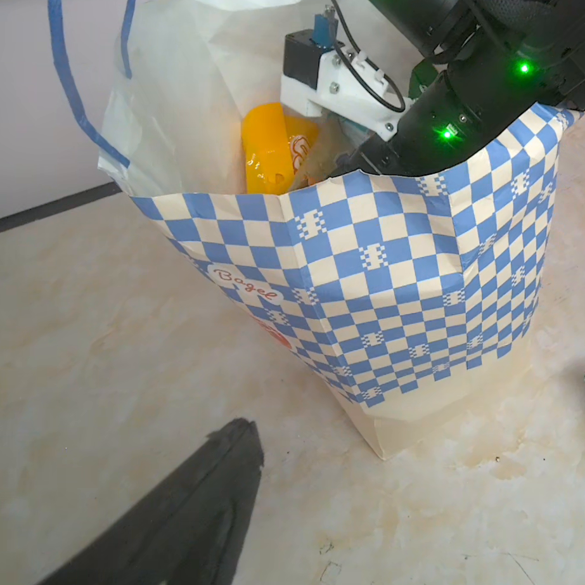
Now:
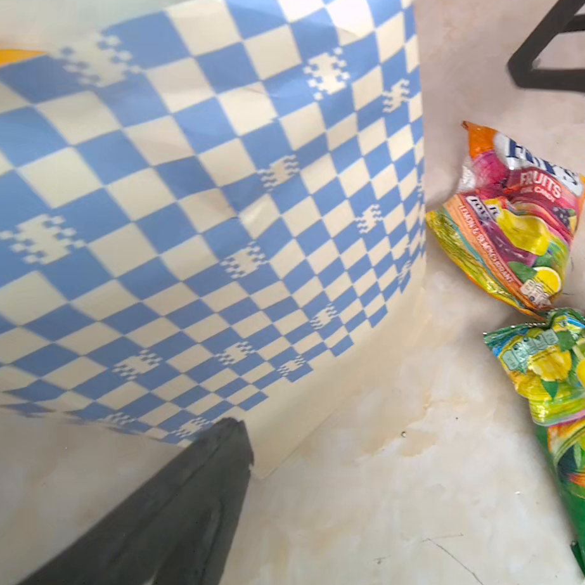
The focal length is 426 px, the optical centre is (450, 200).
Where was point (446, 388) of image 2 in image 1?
[538, 432]
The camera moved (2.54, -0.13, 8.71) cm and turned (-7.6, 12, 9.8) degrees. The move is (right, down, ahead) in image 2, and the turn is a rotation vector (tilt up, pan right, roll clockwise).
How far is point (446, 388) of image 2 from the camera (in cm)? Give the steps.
Same point in image 1: (538, 432)
Lens distortion: small, but non-square pixels can throw off triangulation
Depth ≈ 31.2 cm
